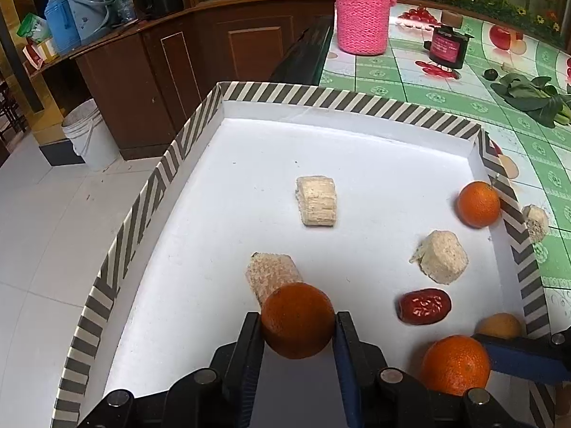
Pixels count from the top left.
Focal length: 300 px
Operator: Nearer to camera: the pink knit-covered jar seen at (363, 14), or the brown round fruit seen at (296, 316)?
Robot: the brown round fruit
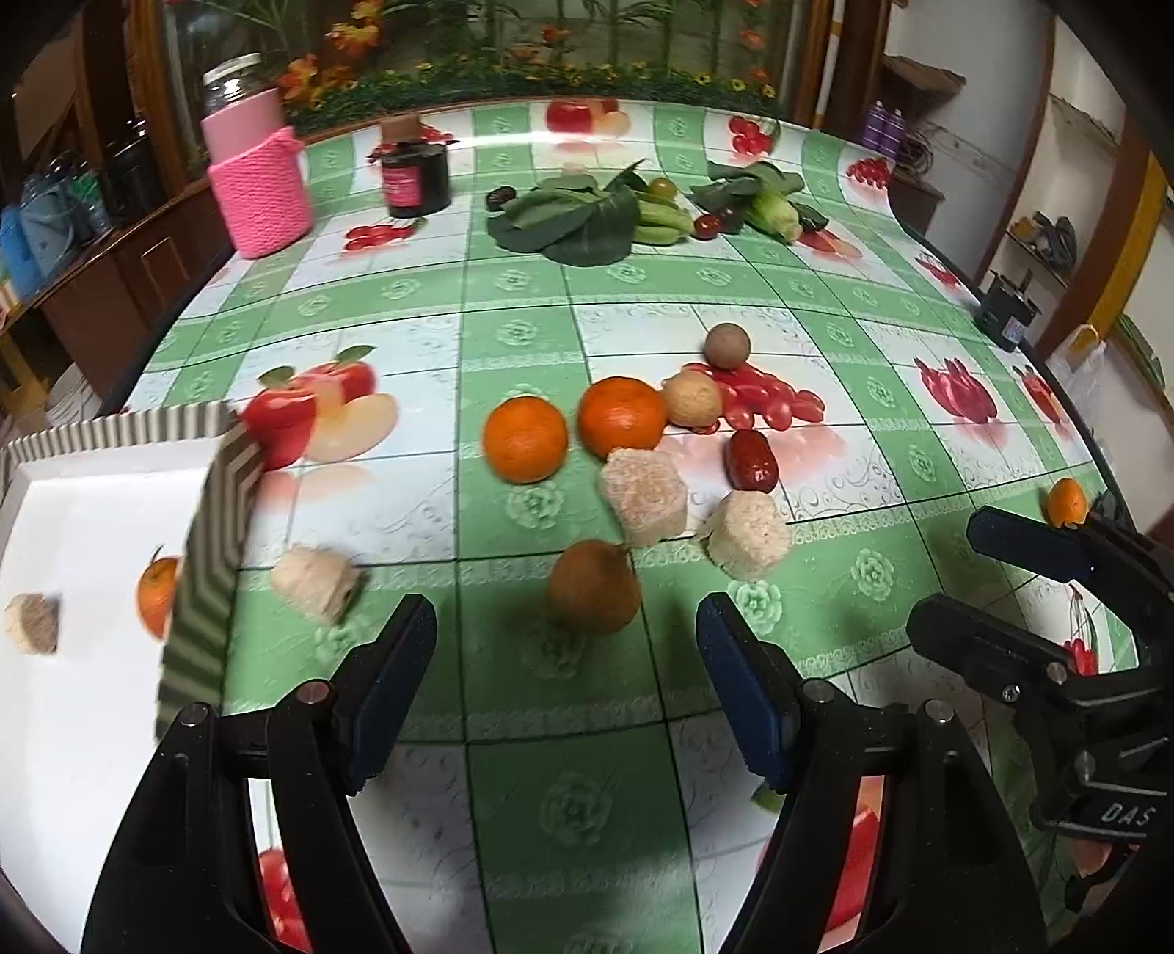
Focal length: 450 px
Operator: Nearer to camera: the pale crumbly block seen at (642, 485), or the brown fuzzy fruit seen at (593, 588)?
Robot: the brown fuzzy fruit
